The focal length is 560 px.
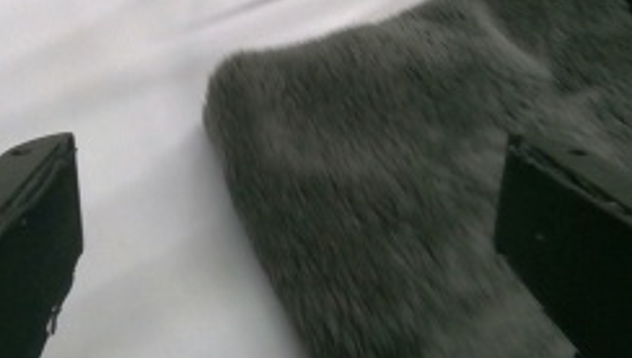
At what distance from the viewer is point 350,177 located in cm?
15.8

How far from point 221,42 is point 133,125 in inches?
1.74

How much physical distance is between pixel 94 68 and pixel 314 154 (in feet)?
0.246

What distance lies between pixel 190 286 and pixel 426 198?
0.069m

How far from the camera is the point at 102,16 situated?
0.176 metres

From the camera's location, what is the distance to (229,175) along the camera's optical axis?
15.3 cm

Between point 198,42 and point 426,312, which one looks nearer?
point 426,312

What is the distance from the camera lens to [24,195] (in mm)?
72

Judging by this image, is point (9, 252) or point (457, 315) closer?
point (9, 252)

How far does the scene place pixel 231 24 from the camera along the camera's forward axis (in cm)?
19.0

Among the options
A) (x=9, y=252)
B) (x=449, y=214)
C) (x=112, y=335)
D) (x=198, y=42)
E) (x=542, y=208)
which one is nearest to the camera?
(x=9, y=252)

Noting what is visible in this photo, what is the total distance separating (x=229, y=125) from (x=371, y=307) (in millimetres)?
60

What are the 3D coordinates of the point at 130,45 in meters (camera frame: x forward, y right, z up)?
(0.175, -0.061, 0.044)

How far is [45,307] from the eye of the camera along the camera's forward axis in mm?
78

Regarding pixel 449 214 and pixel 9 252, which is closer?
pixel 9 252

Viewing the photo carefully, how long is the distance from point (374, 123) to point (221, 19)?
68 millimetres

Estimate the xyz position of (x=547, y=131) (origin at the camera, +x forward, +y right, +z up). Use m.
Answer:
(0.181, 0.069, 0.015)

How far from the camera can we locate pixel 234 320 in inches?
5.88

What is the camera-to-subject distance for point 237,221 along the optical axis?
0.161 meters

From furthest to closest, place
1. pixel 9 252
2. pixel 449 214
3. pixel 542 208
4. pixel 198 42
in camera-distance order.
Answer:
pixel 198 42 > pixel 449 214 > pixel 542 208 > pixel 9 252

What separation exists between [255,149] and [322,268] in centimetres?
3.6

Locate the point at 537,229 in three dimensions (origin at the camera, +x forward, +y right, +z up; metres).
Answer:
(0.094, 0.034, -0.007)

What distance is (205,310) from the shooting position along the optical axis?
14.8 centimetres
